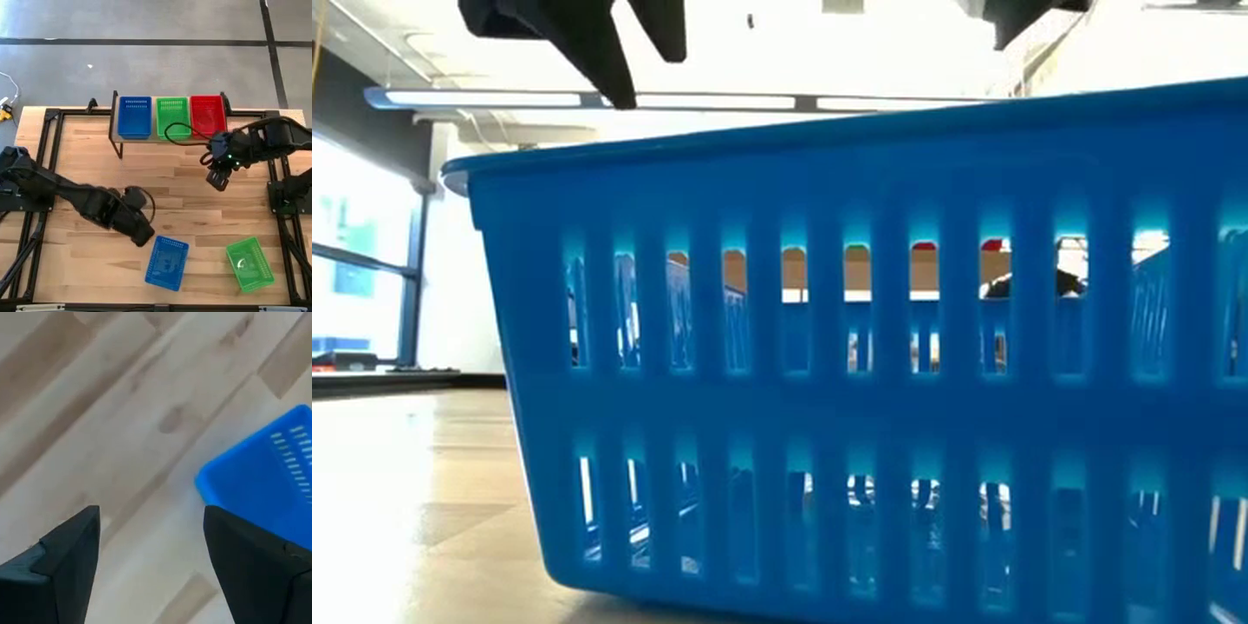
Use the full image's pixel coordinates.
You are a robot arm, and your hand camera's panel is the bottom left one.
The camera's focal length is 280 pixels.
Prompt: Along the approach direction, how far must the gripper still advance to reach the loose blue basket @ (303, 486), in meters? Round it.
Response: 0.16

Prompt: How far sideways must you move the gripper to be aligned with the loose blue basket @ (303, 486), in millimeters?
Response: right: 162

